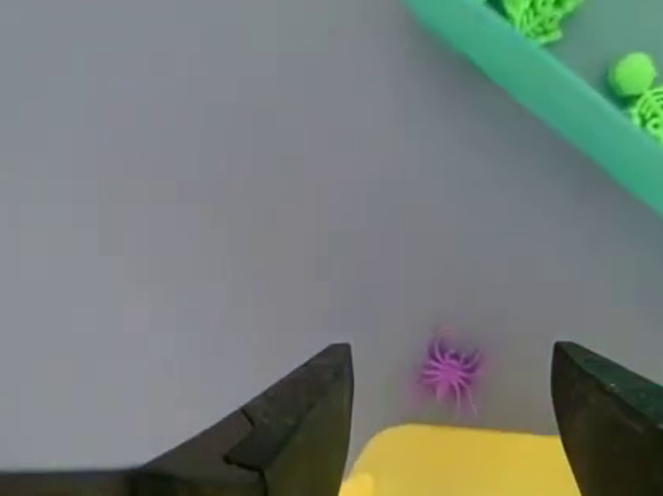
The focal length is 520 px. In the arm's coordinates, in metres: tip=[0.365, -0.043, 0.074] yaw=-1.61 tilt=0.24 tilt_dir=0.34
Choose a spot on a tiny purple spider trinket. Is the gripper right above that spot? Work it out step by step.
Tiny purple spider trinket: pixel (449, 375)
Where the gripper would land: (453, 307)
Offset right in the image ≈ -0.001 m
Offset up in the image ≈ -0.025 m
Image right, in the arm's axes = (cos(yaw), sin(yaw)) = (cos(-1.61), sin(-1.61)) = (-0.039, -0.999)
Image up, in the arm's axes = (-sin(yaw), cos(yaw)) = (0.999, -0.039)
Move = offset right · image right + offset up · image up = -0.001 · (-0.039, -0.999) + (-0.025) · (0.999, -0.039) = (-0.025, 0.002) m
Goal = tip + move = (0.365, -0.043) + (-0.025, 0.002) = (0.340, -0.041) m
Distance to move = √((-0.025)² + 0.002²) = 0.025 m
Lined up (within 0.02 m)? 0.025 ≥ 0.02, so no
